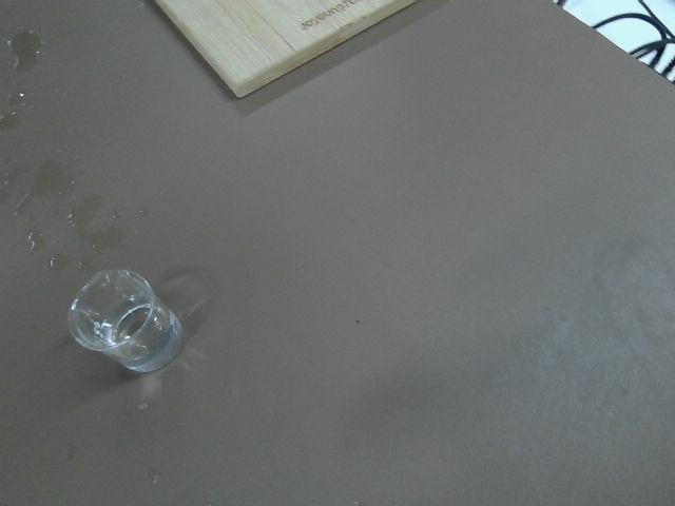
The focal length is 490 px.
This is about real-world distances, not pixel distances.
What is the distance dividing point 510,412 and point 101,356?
27.2 centimetres

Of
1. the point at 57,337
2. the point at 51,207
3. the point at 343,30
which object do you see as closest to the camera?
the point at 57,337

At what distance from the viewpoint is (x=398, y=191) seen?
381 mm

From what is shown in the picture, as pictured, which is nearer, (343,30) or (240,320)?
(240,320)

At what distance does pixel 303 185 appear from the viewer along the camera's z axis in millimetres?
388

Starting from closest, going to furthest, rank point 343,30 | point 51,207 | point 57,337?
point 57,337, point 51,207, point 343,30

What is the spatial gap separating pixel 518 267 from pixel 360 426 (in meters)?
0.157

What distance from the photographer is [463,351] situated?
323mm

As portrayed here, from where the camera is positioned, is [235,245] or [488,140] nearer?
[235,245]

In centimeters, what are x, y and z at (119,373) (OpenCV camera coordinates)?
(-14.7, 8.2, 32.8)

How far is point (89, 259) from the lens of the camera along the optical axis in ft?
1.207

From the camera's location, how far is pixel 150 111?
1.415 ft

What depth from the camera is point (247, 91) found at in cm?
42.7

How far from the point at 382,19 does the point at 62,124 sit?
306 millimetres

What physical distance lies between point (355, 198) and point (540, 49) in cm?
22.9

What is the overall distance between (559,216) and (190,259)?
0.277 m

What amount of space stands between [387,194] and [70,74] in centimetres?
32.5

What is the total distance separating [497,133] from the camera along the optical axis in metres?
0.401

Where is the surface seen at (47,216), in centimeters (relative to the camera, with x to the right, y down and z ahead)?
(-23.1, -2.8, 38.7)

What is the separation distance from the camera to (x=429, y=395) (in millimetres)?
311

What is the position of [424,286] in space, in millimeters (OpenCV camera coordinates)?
(61, 25, 345)

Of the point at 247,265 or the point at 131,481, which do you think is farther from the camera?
the point at 247,265

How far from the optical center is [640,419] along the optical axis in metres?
0.299
